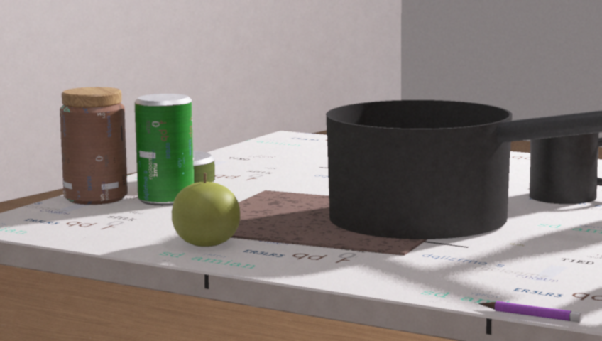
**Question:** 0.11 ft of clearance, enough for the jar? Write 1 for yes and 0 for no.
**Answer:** 0

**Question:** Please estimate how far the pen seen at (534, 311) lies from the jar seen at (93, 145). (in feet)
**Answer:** ~2.0 ft

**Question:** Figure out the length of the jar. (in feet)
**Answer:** ~0.4 ft

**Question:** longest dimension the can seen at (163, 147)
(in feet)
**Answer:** ~0.4 ft

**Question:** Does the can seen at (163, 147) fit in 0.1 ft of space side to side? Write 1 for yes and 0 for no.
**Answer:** 0

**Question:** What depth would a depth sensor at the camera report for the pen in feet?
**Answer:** ~3.8 ft

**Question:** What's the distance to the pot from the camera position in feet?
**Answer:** ~4.6 ft

